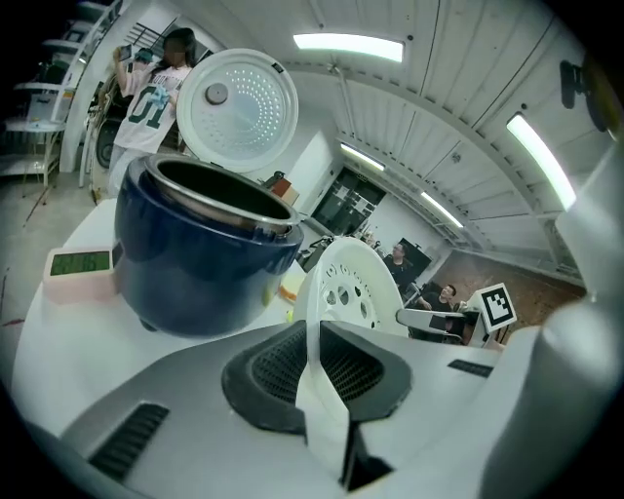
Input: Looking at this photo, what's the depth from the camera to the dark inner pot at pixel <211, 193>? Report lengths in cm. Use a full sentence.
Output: The dark inner pot at pixel <211, 193> appears at a camera distance of 25.6cm.
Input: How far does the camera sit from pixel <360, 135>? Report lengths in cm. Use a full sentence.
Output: Pixel <360, 135> is at a depth of 288.8cm.
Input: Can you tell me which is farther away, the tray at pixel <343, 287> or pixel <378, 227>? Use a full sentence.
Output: Between the tray at pixel <343, 287> and pixel <378, 227>, the one lying at greater depth is pixel <378, 227>.
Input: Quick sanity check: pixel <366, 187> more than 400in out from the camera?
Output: No.
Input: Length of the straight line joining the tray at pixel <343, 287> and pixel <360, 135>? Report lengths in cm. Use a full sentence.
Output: distance from the tray at pixel <343, 287> to pixel <360, 135> is roughly 398.6cm
